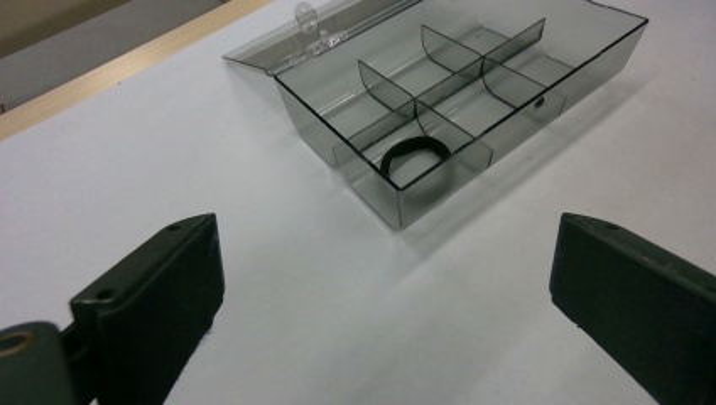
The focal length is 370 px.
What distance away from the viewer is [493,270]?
0.586 feet

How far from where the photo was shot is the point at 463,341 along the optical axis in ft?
0.528

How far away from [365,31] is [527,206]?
0.154 meters

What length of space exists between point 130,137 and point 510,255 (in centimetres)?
28.2

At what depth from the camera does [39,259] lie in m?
0.223

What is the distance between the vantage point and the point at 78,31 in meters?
1.750

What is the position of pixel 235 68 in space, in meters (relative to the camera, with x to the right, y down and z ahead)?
(-0.105, -0.117, 0.317)

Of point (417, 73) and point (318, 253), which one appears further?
point (417, 73)

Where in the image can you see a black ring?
[414,161]

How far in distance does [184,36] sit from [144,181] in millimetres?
240

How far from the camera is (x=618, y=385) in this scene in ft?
0.472

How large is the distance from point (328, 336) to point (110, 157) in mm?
220

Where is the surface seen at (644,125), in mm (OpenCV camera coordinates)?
(175, -46, 220)

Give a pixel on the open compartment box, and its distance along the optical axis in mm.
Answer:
(593, 58), 193 mm

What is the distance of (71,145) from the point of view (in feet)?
0.937

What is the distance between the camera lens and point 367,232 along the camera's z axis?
0.664ft

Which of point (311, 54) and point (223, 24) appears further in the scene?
point (223, 24)

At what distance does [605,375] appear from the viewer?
0.480 ft

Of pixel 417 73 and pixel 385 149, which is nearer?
pixel 385 149
